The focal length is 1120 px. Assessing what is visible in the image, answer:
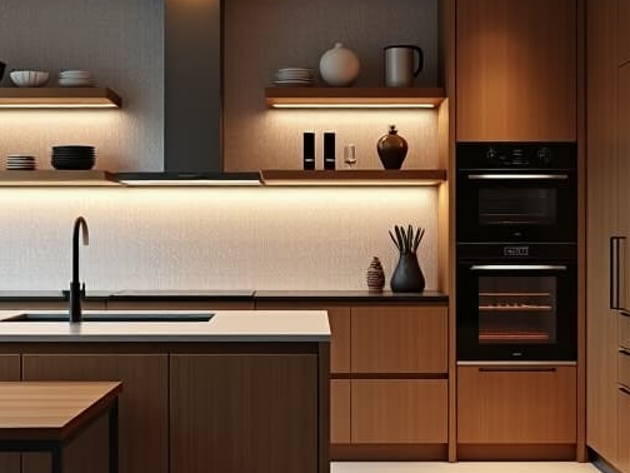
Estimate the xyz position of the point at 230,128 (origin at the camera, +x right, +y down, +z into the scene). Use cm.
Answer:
(-49, -63, 657)

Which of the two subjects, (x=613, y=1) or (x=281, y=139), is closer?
(x=613, y=1)

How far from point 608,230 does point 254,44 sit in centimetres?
233

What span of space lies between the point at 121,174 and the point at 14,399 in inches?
128

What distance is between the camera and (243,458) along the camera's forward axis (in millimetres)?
3594

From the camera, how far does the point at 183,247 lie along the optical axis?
21.6ft

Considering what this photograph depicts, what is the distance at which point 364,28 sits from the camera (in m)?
6.55

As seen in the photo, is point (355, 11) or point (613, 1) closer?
point (613, 1)

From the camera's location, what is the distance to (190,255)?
6.58m

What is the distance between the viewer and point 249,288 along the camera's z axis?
21.5 feet

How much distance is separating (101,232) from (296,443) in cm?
327

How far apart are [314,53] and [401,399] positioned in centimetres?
206

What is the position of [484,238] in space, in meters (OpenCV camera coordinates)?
(0.91, 0.01, 6.03)

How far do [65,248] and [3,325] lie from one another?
2.77 m

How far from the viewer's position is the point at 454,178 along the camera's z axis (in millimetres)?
6027

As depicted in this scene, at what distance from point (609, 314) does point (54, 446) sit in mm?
3561

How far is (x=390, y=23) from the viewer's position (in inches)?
258

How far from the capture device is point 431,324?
6017mm

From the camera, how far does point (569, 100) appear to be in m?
6.03

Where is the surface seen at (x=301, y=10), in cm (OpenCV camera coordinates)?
(-8, -131, 654)
